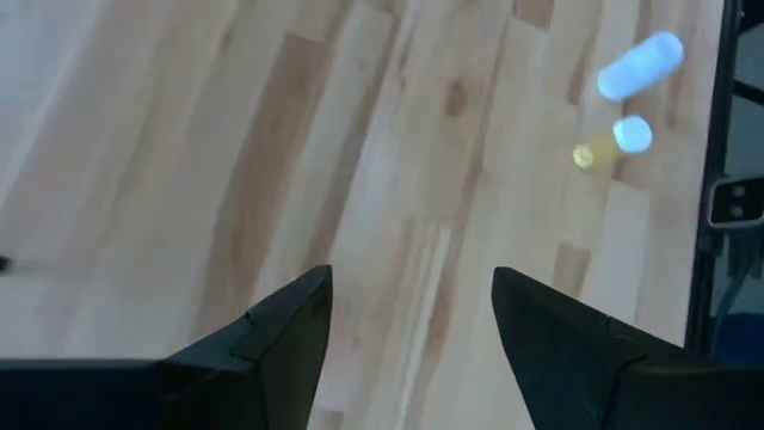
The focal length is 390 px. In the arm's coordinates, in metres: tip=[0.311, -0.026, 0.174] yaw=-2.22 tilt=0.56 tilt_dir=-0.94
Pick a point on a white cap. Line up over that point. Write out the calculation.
White cap: at (633, 131)
Spot straight below the gripper: (356, 289)
Gap right in the image ≈ 0.201 m
Gap up in the image ≈ 0.115 m
Image right, in the arm's axes = (cos(yaw), sin(yaw)) = (cos(-2.22), sin(-2.22)) = (-0.605, -0.797)
Image up, in the arm's axes = (-sin(yaw), cos(yaw)) = (0.797, -0.605)
Move = gap right × image right + gap up × image up = 0.201 × (-0.605, -0.797) + 0.115 × (0.797, -0.605) = (-0.030, -0.230) m
New position = tip + move = (0.311, -0.026) + (-0.030, -0.230) = (0.281, -0.256) m
Length of the move = √((-0.030)² + (-0.230)²) = 0.232 m
Lined up already (within 0.02 m)? 0.232 ≥ 0.02, so no
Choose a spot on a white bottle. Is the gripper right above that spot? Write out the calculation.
White bottle: at (653, 60)
Spot straight below the gripper: (356, 289)
Gap right in the image ≈ 0.235 m
Gap up in the image ≈ 0.181 m
Image right, in the arm's axes = (cos(yaw), sin(yaw)) = (cos(-2.22), sin(-2.22)) = (-0.605, -0.797)
Image up, in the arm's axes = (-sin(yaw), cos(yaw)) = (0.797, -0.605)
Move = gap right × image right + gap up × image up = 0.235 × (-0.605, -0.797) + 0.181 × (0.797, -0.605) = (0.002, -0.297) m
New position = tip + move = (0.311, -0.026) + (0.002, -0.297) = (0.313, -0.323) m
Length of the move = √(0.002² + (-0.297)²) = 0.297 m
Lined up (within 0.02 m)? 0.297 ≥ 0.02, so no
